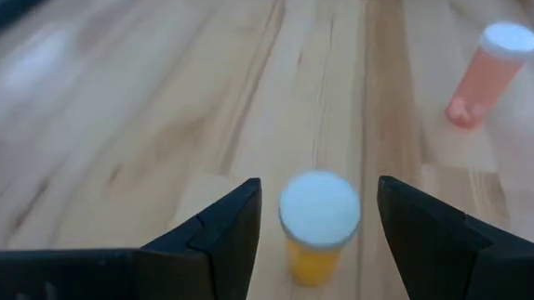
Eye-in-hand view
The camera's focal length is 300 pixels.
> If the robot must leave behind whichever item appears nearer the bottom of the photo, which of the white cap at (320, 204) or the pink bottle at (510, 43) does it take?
the pink bottle
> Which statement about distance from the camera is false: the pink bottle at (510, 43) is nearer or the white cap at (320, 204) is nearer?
the pink bottle is nearer
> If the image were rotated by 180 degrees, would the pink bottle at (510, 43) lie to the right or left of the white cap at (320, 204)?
left
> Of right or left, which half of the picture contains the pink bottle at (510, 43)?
right
